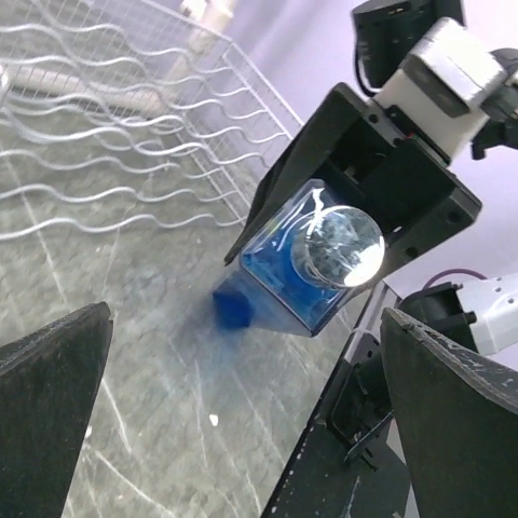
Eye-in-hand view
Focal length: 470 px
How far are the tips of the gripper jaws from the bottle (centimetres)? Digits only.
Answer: 6
